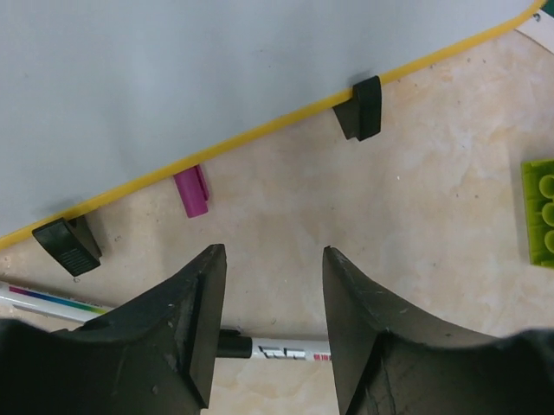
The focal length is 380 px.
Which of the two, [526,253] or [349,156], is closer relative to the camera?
[349,156]

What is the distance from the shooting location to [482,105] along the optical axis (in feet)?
0.729

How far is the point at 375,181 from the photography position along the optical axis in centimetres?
21.1

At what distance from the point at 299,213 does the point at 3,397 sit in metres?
0.177

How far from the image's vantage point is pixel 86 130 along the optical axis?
0.143 metres

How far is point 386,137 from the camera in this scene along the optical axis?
211 mm

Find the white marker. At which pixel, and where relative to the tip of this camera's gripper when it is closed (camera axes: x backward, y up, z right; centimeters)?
[286,349], offset (-4.5, -5.5, 0.8)

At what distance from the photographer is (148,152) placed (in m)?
0.157

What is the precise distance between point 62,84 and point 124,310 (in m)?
0.102

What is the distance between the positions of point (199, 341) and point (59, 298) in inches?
4.56

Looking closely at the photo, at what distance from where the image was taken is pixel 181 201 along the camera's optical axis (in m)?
0.192

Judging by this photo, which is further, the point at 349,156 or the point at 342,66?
the point at 349,156

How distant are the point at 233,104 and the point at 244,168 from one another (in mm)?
45

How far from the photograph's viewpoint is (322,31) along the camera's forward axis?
0.505 feet

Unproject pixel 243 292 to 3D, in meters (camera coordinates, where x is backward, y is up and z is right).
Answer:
(-0.199, -0.045, -0.018)

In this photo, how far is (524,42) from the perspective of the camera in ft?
0.742

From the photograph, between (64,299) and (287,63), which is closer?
(287,63)

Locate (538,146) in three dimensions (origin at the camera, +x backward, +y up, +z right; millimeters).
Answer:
(-230, 37, 160)
